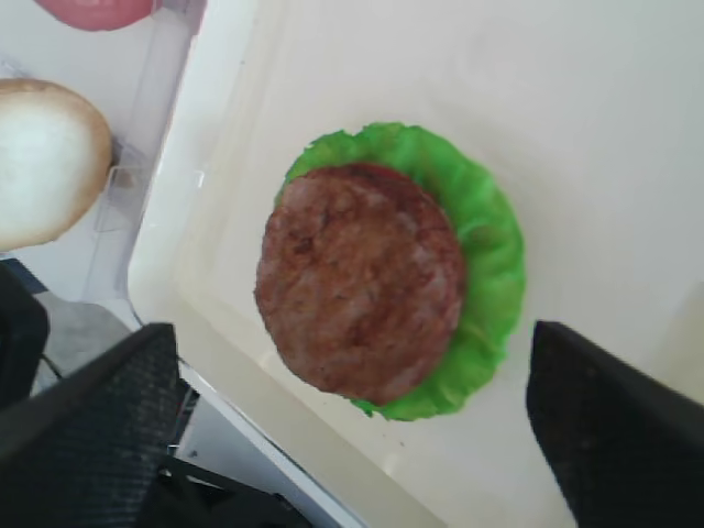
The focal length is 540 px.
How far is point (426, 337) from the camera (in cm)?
18.4
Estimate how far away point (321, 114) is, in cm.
24.9
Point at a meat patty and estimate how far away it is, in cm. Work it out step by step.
Location: (360, 290)
Edges: (333, 391), (386, 169)
Size in pixels = sqrt((386 - 333)^2 + (391 - 169)^2) = 228 px
Physical size ≈ 8.3 cm
Distance = focal length * physical size / size in pixels = 540 * 8.3 / 228 = 19.7 cm
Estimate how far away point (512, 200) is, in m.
0.209
